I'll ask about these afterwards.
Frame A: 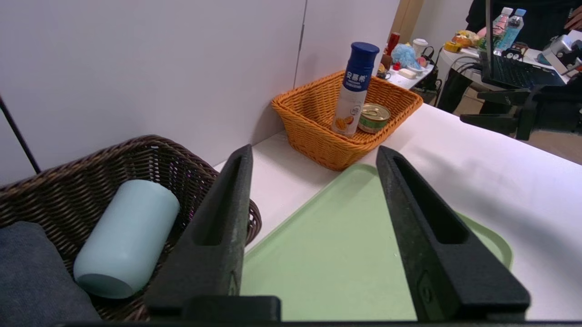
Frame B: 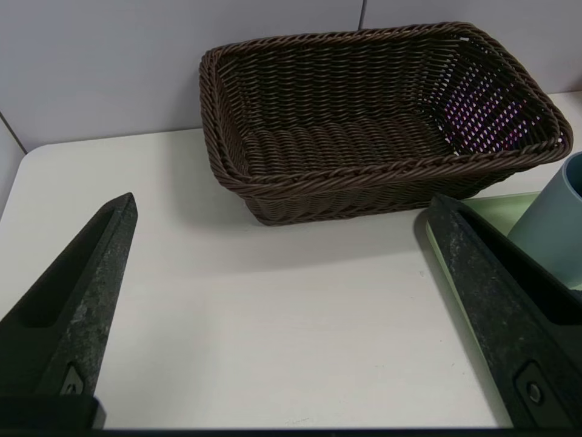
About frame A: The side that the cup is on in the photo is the left.
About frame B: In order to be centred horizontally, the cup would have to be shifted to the left.
